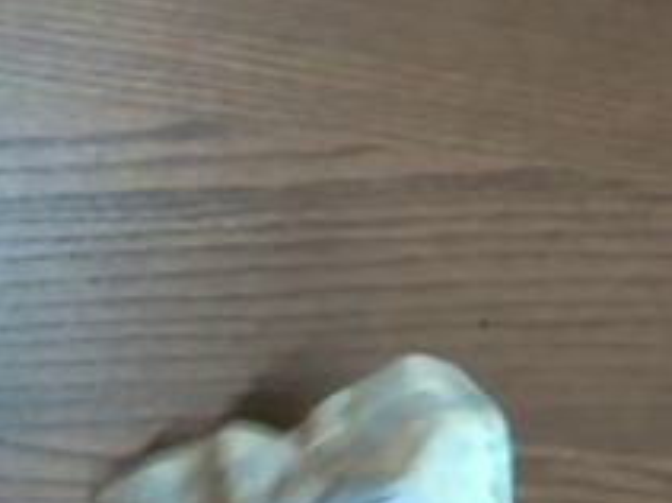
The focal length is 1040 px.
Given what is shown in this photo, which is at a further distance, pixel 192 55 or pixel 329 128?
pixel 329 128

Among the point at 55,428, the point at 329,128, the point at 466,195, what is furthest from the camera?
the point at 466,195

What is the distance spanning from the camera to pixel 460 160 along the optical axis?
0.462 meters

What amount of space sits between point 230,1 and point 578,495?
0.260 m

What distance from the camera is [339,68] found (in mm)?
434

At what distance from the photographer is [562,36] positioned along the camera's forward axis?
1.627 feet

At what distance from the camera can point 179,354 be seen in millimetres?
386

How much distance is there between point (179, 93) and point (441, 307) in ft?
0.465

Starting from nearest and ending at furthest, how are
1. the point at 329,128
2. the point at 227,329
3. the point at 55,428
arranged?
the point at 55,428 < the point at 227,329 < the point at 329,128

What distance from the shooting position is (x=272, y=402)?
405mm

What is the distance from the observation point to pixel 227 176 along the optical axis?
0.403m

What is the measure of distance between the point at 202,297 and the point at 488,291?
13.3 cm

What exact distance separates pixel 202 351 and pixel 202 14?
0.421ft

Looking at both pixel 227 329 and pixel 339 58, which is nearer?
pixel 227 329

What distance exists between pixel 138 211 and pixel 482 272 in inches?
6.17

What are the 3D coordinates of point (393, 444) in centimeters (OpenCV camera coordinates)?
(1.6, 5.7, 31.4)

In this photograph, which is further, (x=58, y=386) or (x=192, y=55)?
(x=192, y=55)

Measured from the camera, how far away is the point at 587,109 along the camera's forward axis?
500 millimetres

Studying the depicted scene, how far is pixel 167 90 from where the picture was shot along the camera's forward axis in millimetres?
393

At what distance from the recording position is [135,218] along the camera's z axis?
38.1 centimetres

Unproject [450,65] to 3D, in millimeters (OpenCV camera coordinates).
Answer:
(44, -77, 463)

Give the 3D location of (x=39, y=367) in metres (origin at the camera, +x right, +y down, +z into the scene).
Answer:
(-0.105, 0.041, 0.356)

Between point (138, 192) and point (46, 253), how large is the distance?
0.140 ft
